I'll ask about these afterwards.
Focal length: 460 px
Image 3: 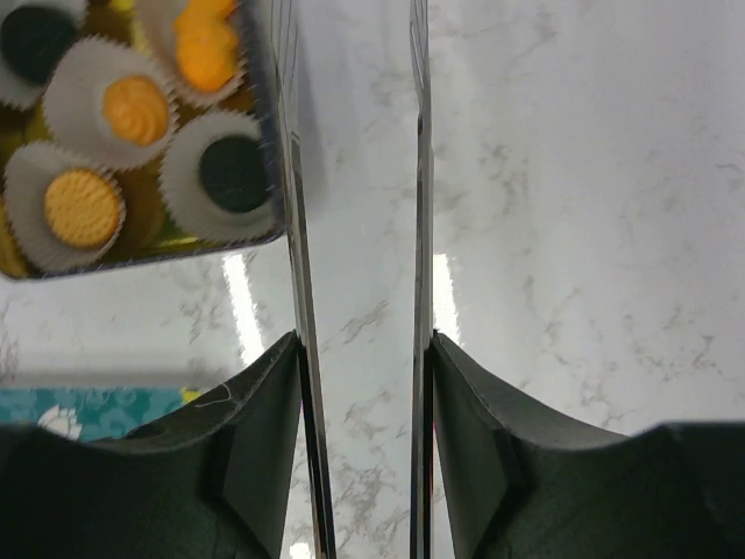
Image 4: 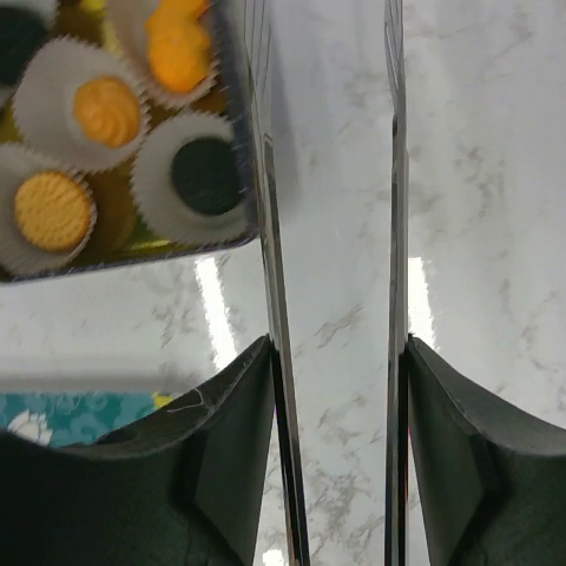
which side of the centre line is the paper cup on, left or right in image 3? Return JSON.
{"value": "left"}
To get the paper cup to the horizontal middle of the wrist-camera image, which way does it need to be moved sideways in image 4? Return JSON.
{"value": "right"}
